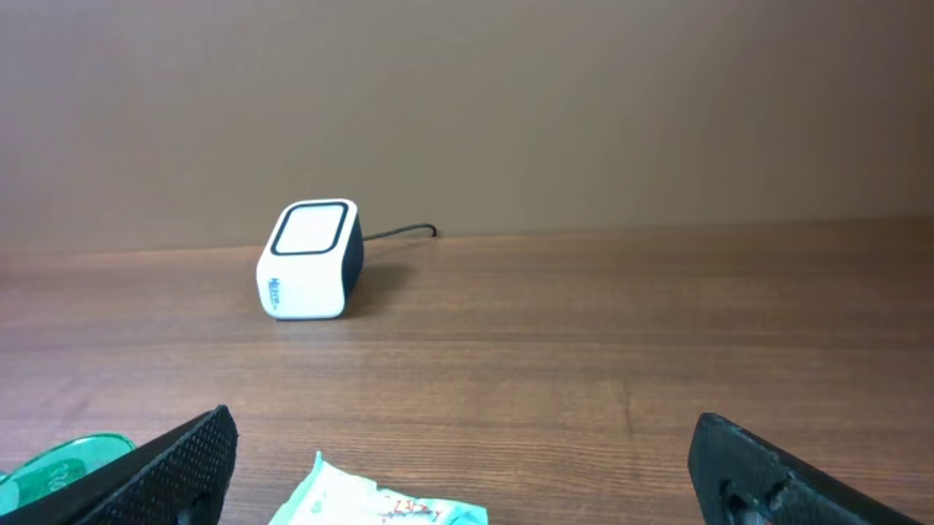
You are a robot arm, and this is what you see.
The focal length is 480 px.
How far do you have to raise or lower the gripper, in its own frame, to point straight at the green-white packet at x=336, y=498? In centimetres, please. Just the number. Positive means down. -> 15.4
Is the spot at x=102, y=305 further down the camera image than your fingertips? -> no
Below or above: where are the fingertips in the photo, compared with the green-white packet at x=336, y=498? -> above
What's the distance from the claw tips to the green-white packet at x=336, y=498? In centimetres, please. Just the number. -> 20.0
